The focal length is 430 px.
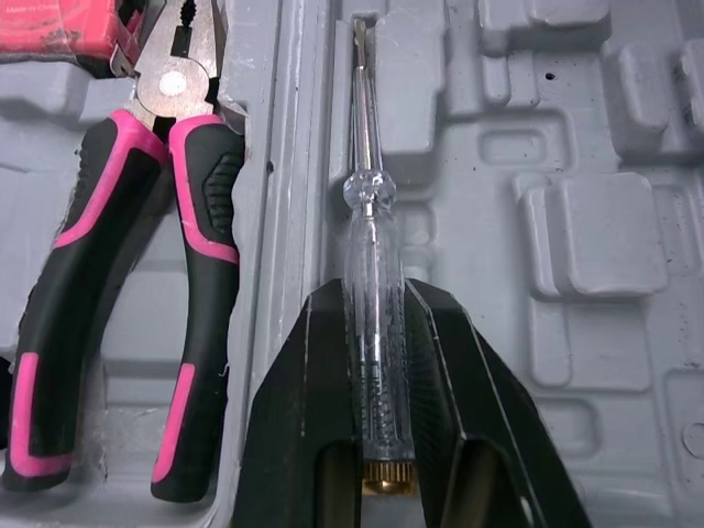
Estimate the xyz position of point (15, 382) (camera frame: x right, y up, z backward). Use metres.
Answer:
(-0.079, -0.028, -0.100)

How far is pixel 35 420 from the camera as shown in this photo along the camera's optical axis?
0.099 metres

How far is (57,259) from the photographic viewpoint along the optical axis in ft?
0.346

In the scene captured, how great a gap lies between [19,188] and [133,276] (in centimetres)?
4.8

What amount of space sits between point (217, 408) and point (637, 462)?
0.098 metres

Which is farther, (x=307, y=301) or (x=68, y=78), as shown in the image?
(x=68, y=78)

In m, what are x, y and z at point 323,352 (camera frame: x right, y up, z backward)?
(-0.005, -0.014, -0.069)

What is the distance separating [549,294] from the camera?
10.7 centimetres

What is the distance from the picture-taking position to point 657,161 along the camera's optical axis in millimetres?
116

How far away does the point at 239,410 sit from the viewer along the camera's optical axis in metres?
0.095

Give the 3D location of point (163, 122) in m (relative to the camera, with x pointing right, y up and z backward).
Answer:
(-0.053, 0.039, -0.121)

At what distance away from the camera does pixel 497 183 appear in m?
0.124

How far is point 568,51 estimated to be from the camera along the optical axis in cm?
12.6

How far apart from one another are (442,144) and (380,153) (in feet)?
0.085

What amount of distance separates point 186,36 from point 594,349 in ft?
0.464

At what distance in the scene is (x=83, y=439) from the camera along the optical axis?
11.3cm

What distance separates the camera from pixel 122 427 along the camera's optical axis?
113 mm

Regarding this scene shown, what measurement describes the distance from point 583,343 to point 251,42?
119 millimetres

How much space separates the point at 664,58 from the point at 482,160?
0.055m

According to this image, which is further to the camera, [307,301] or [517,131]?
[517,131]
